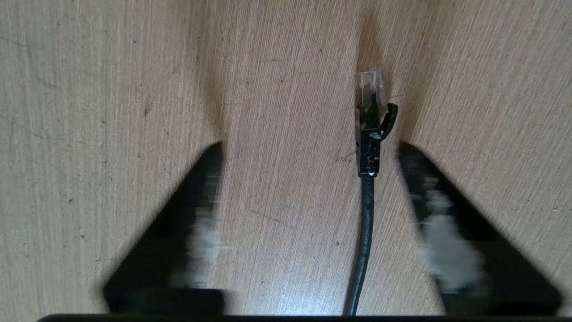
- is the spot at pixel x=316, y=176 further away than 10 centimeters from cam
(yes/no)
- Yes
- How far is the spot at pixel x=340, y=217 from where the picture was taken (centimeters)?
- Approx. 13.8 centimeters
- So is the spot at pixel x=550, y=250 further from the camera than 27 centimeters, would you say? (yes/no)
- No
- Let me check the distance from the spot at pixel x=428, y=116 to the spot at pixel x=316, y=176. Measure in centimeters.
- Approx. 5.3 centimeters
